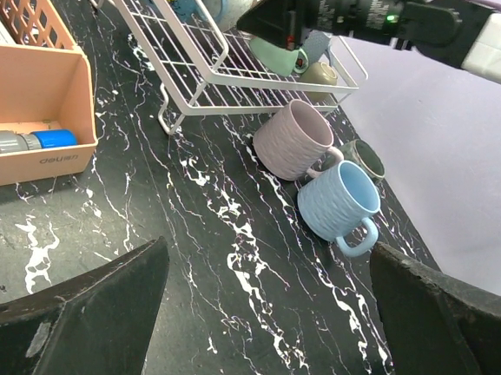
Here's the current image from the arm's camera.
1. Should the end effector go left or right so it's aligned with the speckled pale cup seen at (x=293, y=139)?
right
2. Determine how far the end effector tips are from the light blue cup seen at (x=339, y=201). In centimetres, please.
33.5
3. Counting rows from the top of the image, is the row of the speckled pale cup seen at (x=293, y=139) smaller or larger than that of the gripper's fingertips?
smaller
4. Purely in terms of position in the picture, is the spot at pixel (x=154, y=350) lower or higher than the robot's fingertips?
lower
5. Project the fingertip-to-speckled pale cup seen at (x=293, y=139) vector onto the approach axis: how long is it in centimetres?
29.8
